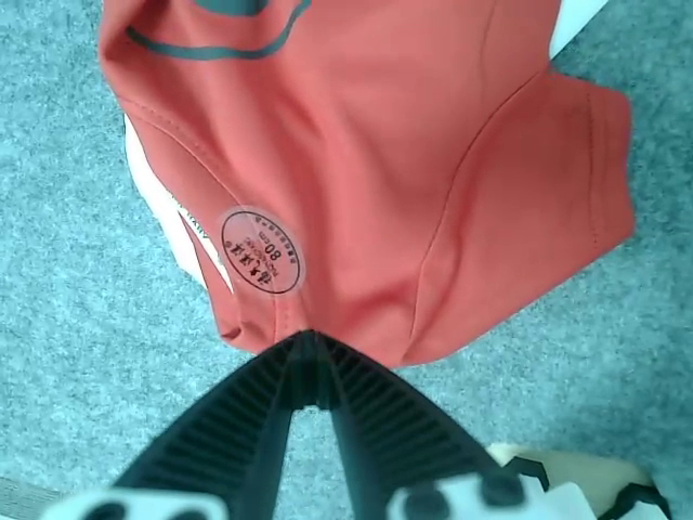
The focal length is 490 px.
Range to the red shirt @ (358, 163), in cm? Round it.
18 cm
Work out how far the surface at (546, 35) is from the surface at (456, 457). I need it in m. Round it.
0.15 m
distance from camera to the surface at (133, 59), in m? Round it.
0.17 m
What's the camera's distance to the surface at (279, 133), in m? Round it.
0.18 m
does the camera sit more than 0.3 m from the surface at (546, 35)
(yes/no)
no
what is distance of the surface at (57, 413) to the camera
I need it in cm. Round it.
27 cm
